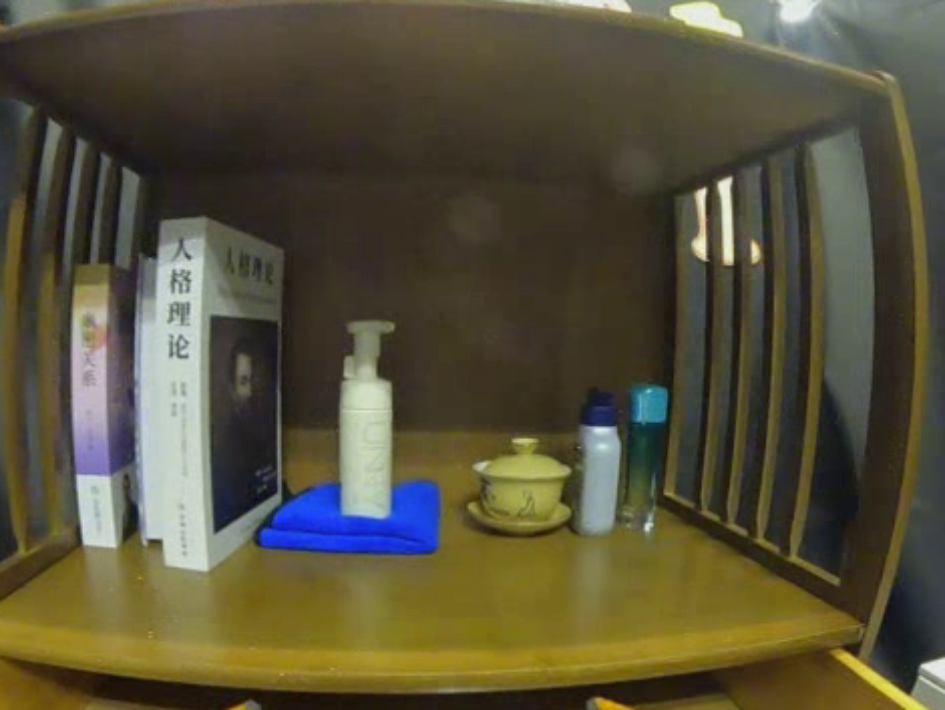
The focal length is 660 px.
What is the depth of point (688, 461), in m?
0.615
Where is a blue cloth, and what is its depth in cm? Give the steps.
Location: (312, 525)
Edge pixels: (272, 517), (437, 517)
Span in the image = 437 − 272 = 165 px
True span ≈ 13.2 cm
Distance from the camera = focal length × true span / span in the image = 660 × 13.2 / 165 = 52.8 cm
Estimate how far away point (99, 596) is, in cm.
36.7
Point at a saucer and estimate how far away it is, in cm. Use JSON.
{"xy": [499, 525], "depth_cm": 53.8}
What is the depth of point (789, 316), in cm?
44.0
